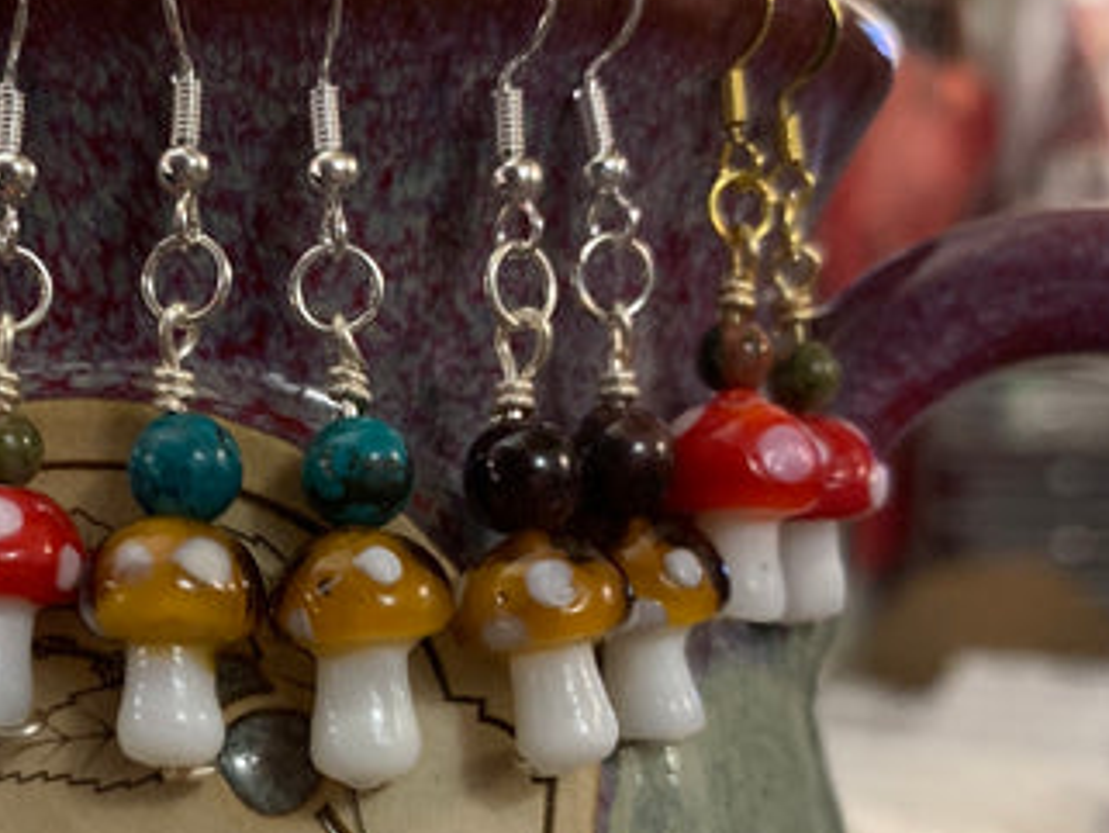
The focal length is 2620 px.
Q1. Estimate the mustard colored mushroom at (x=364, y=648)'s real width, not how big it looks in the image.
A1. 10 mm

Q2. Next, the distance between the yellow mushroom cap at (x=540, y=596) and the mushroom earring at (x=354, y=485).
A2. 13 mm

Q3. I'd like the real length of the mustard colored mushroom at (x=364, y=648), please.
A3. 15 mm

